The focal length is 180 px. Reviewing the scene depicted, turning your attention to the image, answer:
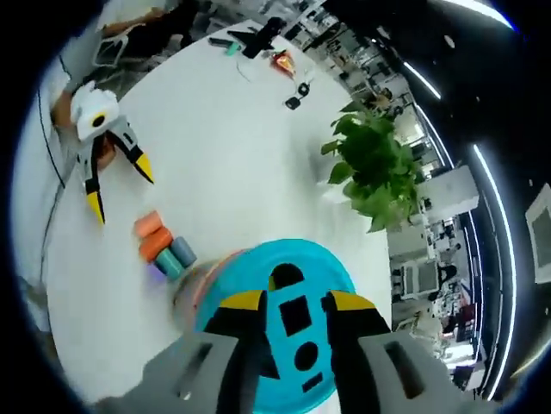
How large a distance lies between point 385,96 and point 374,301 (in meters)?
6.311

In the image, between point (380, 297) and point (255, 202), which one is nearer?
point (255, 202)

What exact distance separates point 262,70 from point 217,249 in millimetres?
716

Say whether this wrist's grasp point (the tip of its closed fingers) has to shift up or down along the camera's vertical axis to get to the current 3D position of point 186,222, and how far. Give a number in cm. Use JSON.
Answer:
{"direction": "up", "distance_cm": 3.5}

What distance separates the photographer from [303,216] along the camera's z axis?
48.4cm

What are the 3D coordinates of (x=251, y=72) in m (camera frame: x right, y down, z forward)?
(-0.150, -0.535, 0.533)

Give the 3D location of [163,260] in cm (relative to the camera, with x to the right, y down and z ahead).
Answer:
(-19.2, 7.4, 21.5)

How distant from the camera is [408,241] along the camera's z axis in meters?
2.639

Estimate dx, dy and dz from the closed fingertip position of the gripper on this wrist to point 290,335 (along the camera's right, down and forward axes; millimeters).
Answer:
(-12, 60, 11)

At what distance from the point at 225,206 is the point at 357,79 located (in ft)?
21.718

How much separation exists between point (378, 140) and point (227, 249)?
0.399 metres

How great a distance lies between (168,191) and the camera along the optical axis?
0.272 m

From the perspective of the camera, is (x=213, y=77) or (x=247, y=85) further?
(x=247, y=85)

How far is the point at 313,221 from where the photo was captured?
1.659ft

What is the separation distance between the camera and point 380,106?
185.84 inches

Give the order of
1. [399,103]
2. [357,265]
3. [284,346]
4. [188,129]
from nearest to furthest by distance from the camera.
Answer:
[284,346], [188,129], [357,265], [399,103]

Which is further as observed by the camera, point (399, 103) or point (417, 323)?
point (399, 103)

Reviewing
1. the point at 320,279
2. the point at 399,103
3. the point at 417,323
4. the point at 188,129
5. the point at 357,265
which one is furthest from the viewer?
the point at 399,103

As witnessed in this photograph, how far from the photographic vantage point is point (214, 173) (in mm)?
347

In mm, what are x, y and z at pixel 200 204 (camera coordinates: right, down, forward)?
(-170, -12, 309)

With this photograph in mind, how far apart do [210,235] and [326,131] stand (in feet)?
2.185

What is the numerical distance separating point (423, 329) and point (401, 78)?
257.31 inches

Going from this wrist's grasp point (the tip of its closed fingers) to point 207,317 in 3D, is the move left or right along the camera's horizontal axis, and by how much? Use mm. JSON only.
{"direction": "left", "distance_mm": 69}

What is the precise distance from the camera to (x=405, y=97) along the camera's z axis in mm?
4108

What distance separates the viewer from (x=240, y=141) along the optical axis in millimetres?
416

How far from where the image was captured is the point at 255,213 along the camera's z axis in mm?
387

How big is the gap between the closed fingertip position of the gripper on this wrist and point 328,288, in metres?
0.077
